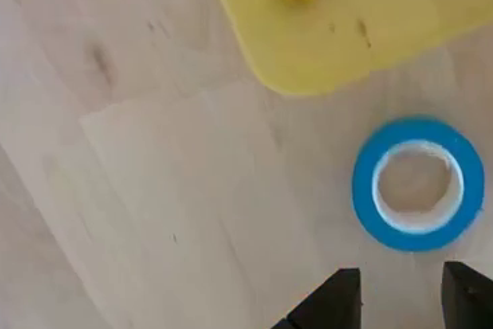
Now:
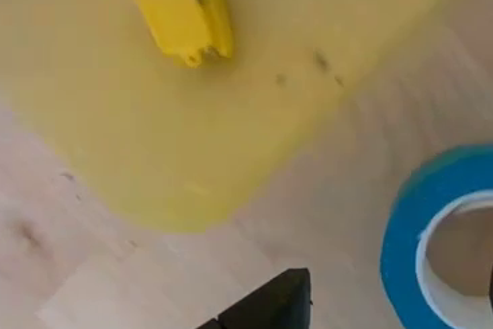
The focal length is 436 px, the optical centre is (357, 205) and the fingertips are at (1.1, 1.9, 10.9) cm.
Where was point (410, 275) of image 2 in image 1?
[371, 180]
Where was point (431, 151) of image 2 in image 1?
[406, 111]
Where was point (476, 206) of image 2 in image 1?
[421, 149]
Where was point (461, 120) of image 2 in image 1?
[431, 100]
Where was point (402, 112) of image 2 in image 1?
[398, 80]
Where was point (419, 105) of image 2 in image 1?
[410, 81]
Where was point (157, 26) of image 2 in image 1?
out of view
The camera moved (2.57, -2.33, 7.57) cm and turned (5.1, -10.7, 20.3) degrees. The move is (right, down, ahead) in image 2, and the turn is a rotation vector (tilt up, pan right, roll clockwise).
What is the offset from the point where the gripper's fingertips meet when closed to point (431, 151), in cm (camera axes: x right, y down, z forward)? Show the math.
Same point in image 1: (406, 111)
Lens distortion: small
Without the rotation = (406, 111) rotated by (-5.1, 10.7, -20.3) degrees = (458, 122)
Shift in y = 122 - 151 = -29 px
Pixels from centre = 122 - 205 = -83 px
Depth = (focal length · move down - pixels from centre · move ahead) / shift = (436 · (-2.33) - (-83) · 7.57) / (-29) = (-1015.88 - (-628.31)) / (-29) = -387.57 / (-29) = 13.4 cm
Right of the camera = (x - centre x) · depth / focal length = (431 - 357) · 13.4 / 436 = 2.3 cm
Down from the camera = (y - centre y) · depth / focal length = (151 - 205) · 13.4 / 436 = -1.7 cm
From the fingertips = (right, down, depth) - fingertips = (2.3, -1.7, 13.4) - (1.1, 1.9, 10.9) = (1.2, -3.6, 2.5) cm
Would the fingertips close on that exact spot? no
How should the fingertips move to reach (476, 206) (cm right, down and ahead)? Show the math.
Same point in image 1: (421, 149)
Lens distortion: small
Without the rotation = (421, 149) rotated by (-5.1, 10.7, -20.3) degrees = (487, 152)
Shift in y = 152 - 206 = -54 px
Pixels from centre = 152 - 205 = -53 px
Depth = (focal length · move down - pixels from centre · move ahead) / shift = (436 · (-2.33) - (-53) · 7.57) / (-54) = (-1015.88 - (-401.21)) / (-54) = -614.67 / (-54) = 11.4 cm
Right of the camera = (x - centre x) · depth / focal length = (476 - 357) · 11.4 / 436 = 3.1 cm
Down from the camera = (y - centre y) · depth / focal length = (206 - 205) · 11.4 / 436 = 0.0 cm
From the fingertips = (right, down, depth) - fingertips = (3.1, 0.0, 11.4) - (1.1, 1.9, 10.9) = (2.0, -1.9, 0.5) cm
Would the fingertips close on that exact spot? maybe
